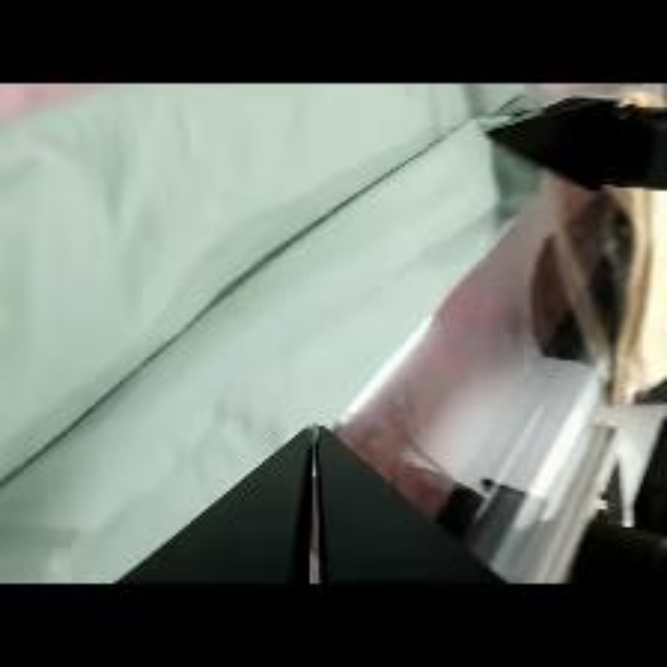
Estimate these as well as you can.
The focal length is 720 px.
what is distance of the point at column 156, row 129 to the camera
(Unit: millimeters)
about 295 millimeters
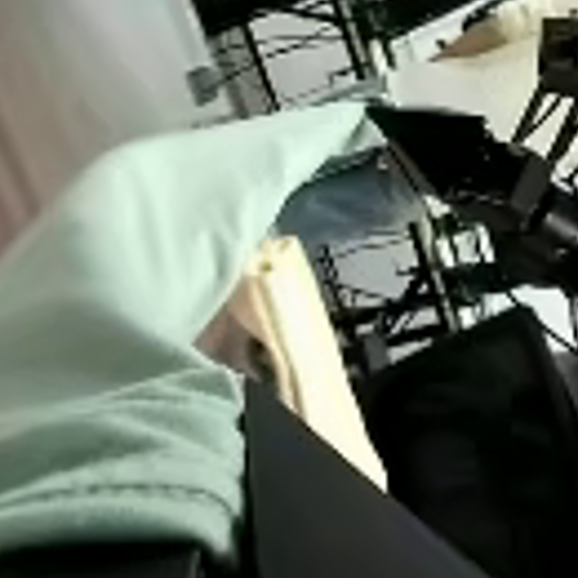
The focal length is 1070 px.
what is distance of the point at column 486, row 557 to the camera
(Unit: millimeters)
about 1901 millimeters
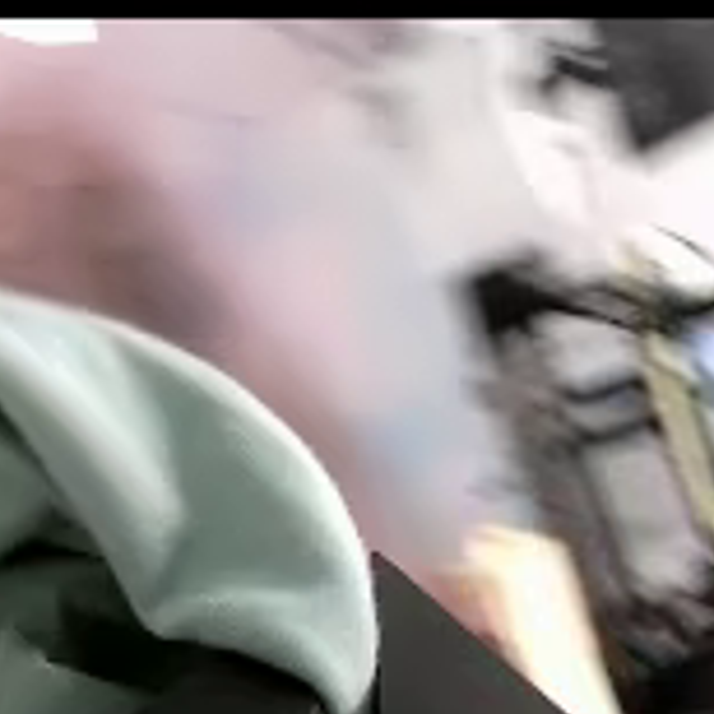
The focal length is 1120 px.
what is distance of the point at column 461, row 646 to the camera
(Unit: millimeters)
about 136 millimeters
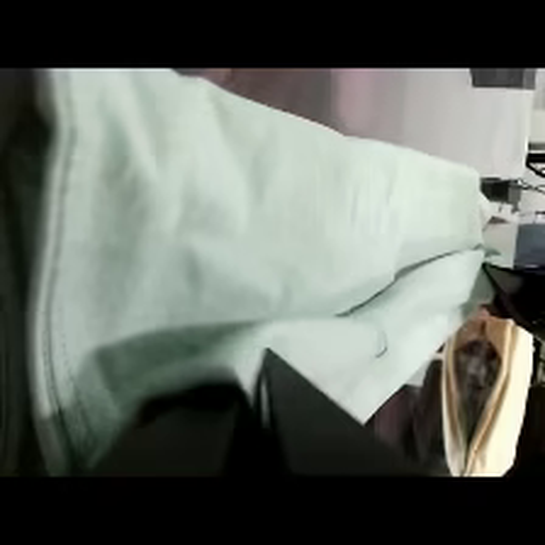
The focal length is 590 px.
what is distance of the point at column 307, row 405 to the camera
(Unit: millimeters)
about 130 millimeters
